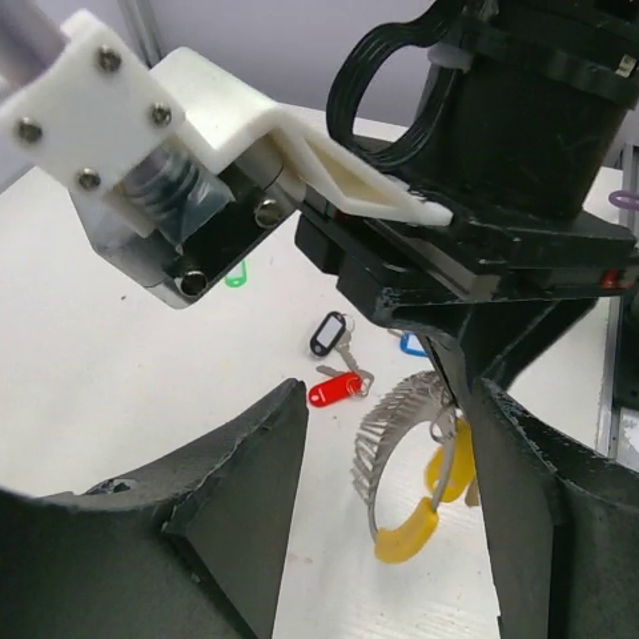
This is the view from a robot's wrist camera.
If the photo were a map with north at the top, would the red-tagged key @ (x=326, y=393) be north of the yellow segment @ (x=424, y=522)? -> yes
Compared with the red-tagged key @ (x=326, y=393), which side edge of the frame is the yellow segment @ (x=424, y=522) farther from, left or right? -> left
Of the yellow segment @ (x=424, y=522) and the red-tagged key @ (x=326, y=393), is the yellow segment @ (x=424, y=522) the one that isn't nearer the camera? -> no
Put a dot at the midpoint of the red-tagged key @ (x=326, y=393) and the yellow segment @ (x=424, y=522): is the yellow segment @ (x=424, y=522) to the dot's right or left? -> right
